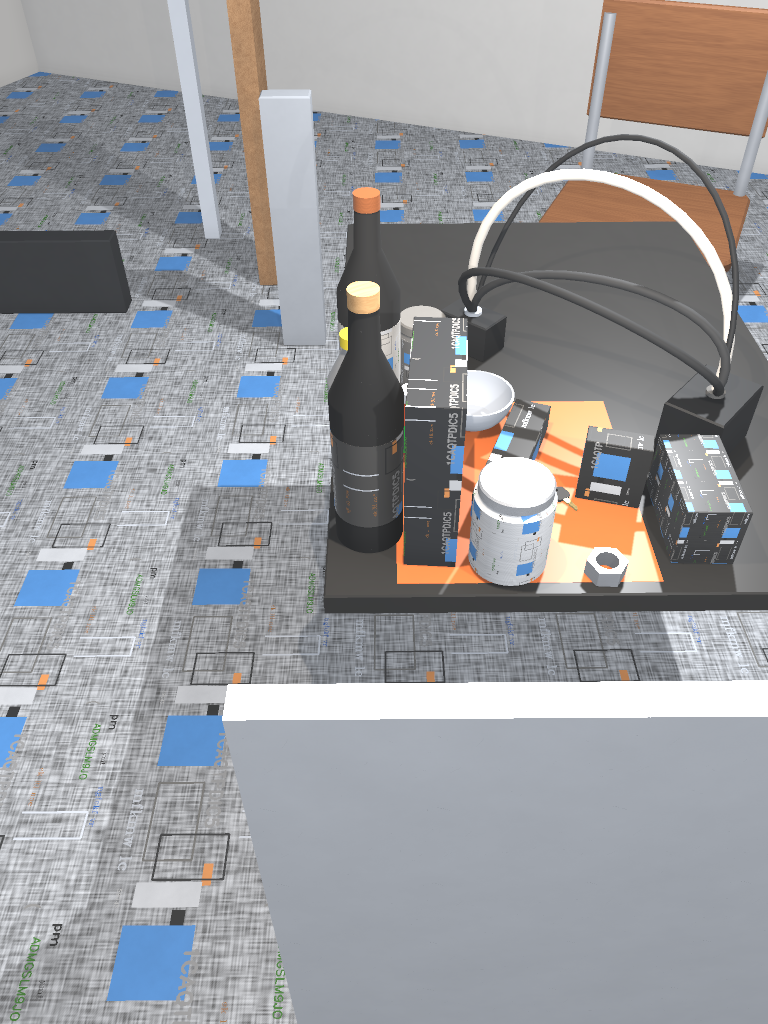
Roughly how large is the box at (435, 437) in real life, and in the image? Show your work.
Actual size ≈ 26.4 cm
Endpoints: (433, 565), (437, 317)
Apparent size = √((437 − 433)² + (565 − 317)²) = 248 px
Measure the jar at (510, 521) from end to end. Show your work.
Actual size ≈ 13.4 cm
Endpoints: (500, 584), (522, 458)
Apparent size = √((522 − 500)² + (584 − 458)²) = 128 px
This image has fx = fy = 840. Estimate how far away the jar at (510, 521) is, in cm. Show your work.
Depth = focal length × actual size / apparent size = 840 × 13.4 / 128 = 87.9 cm
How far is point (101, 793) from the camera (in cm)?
139.5
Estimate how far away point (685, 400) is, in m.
0.999
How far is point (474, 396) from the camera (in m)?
1.122
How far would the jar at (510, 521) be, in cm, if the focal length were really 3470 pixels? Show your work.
Depth = focal length × actual size / apparent size = 3470 × 13.4 / 128 = 363.3 cm
